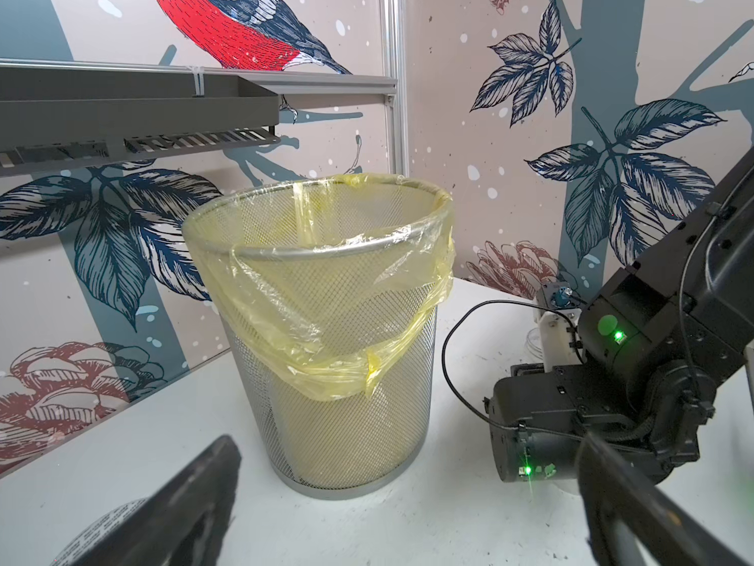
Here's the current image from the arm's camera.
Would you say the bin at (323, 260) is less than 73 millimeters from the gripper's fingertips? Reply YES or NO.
NO.
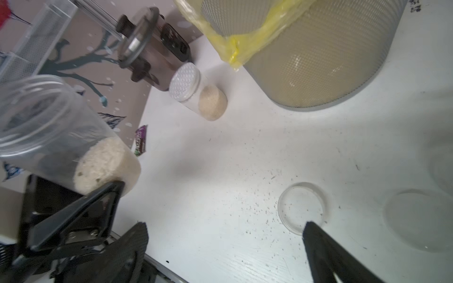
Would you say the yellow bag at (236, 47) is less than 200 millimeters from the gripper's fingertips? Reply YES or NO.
YES.
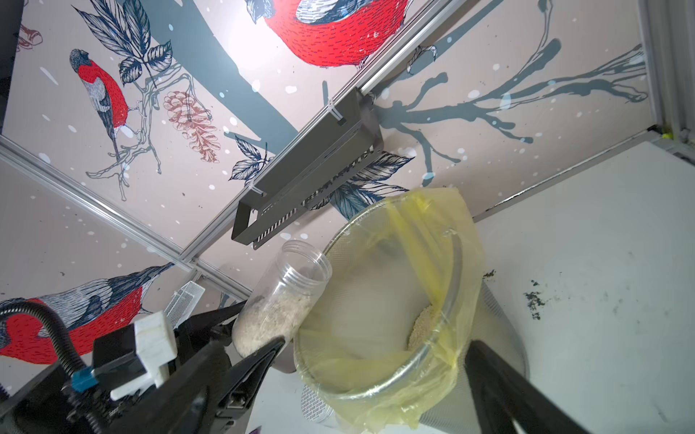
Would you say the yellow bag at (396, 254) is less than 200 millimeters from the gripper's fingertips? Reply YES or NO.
NO.
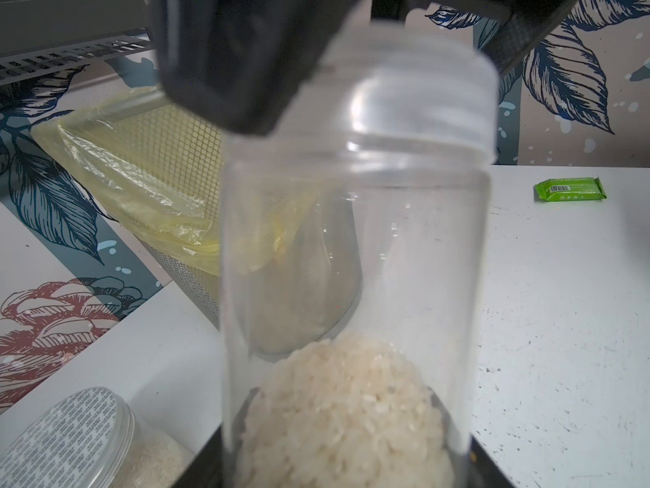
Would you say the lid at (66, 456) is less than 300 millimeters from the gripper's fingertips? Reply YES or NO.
YES.
